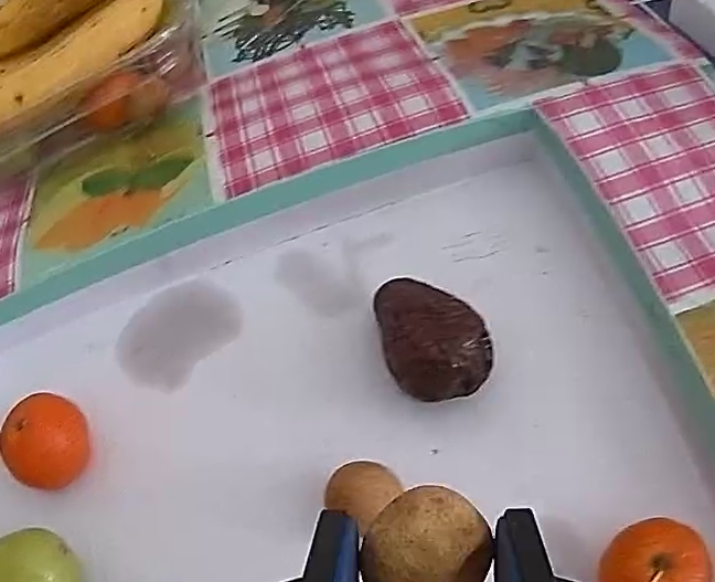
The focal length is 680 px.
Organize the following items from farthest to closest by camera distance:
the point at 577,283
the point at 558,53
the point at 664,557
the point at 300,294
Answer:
the point at 558,53 > the point at 300,294 > the point at 577,283 > the point at 664,557

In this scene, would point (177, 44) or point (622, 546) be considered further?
point (177, 44)

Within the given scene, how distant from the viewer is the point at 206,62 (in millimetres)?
412

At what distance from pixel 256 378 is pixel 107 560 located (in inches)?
3.66

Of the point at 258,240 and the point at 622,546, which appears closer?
the point at 622,546

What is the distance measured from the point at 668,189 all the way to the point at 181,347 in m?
0.221

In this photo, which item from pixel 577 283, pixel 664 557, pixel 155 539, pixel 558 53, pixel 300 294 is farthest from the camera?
pixel 558 53

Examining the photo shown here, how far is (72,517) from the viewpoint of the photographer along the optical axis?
0.806ft

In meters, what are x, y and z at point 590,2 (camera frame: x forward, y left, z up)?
(0.369, -0.137, 0.178)

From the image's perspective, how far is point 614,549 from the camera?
7.09 inches

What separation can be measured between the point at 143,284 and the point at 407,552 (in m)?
0.224

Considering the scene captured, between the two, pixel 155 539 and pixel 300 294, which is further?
pixel 300 294

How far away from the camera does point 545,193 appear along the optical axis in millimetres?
281

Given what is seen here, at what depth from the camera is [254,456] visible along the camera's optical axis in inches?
9.59

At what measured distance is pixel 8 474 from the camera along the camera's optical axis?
0.867 ft

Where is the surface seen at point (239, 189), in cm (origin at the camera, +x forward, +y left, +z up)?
(31.9, 5.6, 4.9)

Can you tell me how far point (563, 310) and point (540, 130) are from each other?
0.079 m

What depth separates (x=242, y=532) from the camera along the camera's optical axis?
228mm

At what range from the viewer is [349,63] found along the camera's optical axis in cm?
36.8

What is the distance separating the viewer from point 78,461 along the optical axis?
0.799ft

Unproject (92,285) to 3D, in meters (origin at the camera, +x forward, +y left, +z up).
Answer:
(0.291, 0.120, 0.004)

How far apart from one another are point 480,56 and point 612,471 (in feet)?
0.752

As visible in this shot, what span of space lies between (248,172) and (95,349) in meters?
0.111
